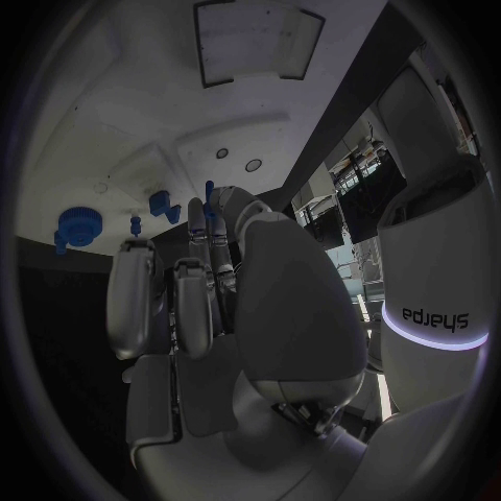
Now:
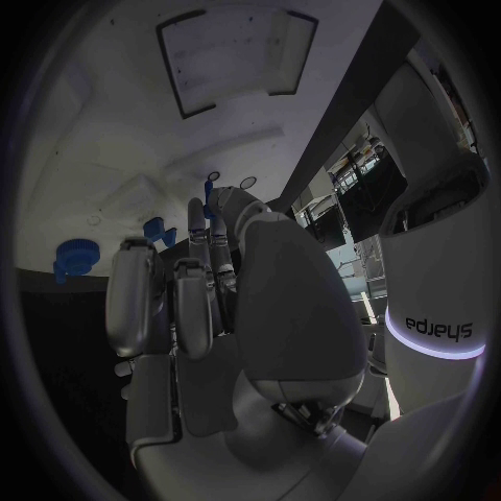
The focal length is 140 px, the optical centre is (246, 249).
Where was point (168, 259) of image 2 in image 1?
[170, 243]
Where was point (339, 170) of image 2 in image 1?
[341, 171]
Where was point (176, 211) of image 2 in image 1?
[183, 186]
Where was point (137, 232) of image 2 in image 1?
[142, 205]
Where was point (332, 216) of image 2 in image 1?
[332, 216]
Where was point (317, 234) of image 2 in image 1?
[316, 233]
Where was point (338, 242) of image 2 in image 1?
[337, 243]
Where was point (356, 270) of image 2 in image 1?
[353, 273]
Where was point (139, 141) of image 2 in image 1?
[157, 108]
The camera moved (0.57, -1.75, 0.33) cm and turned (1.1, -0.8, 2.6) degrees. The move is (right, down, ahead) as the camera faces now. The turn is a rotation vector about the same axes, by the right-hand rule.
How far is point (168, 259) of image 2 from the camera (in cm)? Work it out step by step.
Same point in image 1: (170, 243)
Lens distortion: too large to triangulate
Estimated depth ≈ 31.0 cm
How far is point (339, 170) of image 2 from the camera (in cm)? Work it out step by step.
Same point in image 1: (341, 171)
Lens distortion: too large to triangulate
Estimated depth ≈ 95.2 cm
